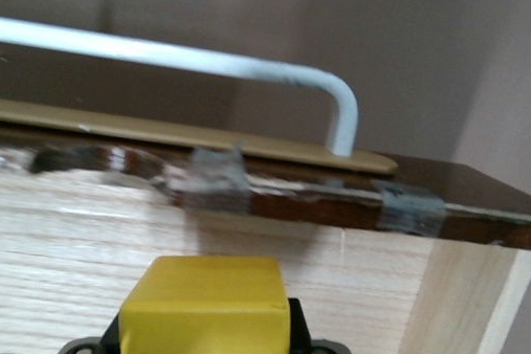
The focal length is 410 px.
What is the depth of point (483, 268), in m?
0.175
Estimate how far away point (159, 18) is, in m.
0.263
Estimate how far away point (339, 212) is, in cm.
12.2
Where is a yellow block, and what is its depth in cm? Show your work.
Location: (203, 322)
Opposite edges: (120, 339), (288, 339)
Span in the image = 288 - 120 = 168 px
Real span: about 4.9 cm
Depth = focal length * real span / span in the image = 410 * 4.9 / 168 = 12.0 cm
